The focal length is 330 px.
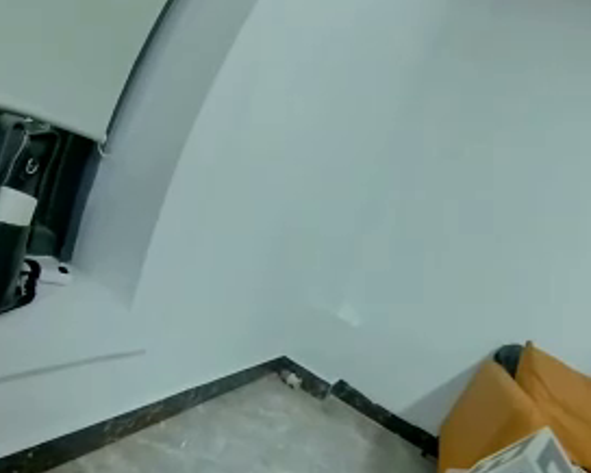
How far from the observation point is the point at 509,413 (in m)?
0.67

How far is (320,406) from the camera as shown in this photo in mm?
1297

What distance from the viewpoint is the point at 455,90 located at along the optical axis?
4.594ft

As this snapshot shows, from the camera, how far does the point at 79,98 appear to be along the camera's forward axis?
22.40 inches

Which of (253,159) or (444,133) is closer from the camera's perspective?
(253,159)

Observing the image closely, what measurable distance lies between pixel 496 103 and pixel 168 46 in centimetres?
131.4

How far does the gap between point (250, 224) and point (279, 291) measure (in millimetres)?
368

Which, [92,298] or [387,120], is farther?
[387,120]

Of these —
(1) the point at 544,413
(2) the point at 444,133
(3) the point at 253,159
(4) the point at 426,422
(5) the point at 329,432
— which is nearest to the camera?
(3) the point at 253,159

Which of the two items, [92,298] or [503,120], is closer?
[92,298]

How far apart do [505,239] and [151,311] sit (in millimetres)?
1307

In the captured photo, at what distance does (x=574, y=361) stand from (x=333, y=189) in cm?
121.4

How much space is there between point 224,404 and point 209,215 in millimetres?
699

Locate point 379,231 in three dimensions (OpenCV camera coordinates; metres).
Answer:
(0.360, -0.032, 1.430)

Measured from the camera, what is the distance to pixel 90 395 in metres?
0.57

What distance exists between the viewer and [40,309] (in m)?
0.48

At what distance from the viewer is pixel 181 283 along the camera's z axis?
0.71 metres

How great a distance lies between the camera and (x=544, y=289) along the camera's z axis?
3.743 feet

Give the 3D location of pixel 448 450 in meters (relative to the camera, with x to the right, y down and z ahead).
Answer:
(0.577, 0.766, 0.962)

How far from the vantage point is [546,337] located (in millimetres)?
1102

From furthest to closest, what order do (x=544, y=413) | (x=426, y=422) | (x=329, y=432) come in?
(x=426, y=422), (x=329, y=432), (x=544, y=413)

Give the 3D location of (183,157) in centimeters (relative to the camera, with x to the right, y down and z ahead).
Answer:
(-19.6, -14.5, 59.4)

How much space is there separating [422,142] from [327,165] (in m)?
0.60
